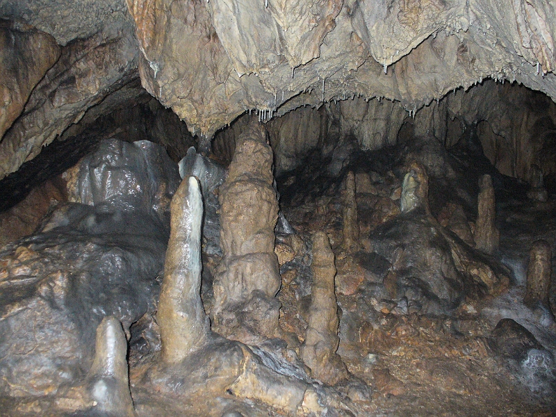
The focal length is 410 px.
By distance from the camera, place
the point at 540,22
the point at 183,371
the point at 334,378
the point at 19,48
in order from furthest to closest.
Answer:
the point at 19,48
the point at 334,378
the point at 183,371
the point at 540,22

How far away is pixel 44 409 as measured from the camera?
4.70 metres

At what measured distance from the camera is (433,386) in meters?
6.96

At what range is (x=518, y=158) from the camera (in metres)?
13.9

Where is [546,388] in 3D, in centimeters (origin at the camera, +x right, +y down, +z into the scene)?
(453, 304, 690)

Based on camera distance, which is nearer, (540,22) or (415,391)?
(540,22)

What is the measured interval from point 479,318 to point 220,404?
18.8 feet

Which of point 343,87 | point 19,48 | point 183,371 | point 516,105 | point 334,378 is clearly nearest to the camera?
point 183,371

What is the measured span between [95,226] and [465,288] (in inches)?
306

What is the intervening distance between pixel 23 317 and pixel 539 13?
7.22 m

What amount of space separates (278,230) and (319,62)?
3923 millimetres

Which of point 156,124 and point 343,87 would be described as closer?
point 343,87

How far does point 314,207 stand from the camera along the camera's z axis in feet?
40.5

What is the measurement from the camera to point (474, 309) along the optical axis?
8664 mm

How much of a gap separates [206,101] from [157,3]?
254 centimetres

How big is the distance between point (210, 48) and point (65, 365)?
6.29 m

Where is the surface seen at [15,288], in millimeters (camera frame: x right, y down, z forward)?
(-3655, 1118, 5699)

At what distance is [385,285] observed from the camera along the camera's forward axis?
9.09 meters

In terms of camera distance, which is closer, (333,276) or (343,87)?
(333,276)

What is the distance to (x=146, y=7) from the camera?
7.12 m

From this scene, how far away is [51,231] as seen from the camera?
7219 mm

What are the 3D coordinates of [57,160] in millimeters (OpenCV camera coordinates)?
(-6902, -1489, 12797)

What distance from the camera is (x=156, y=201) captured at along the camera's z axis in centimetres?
889
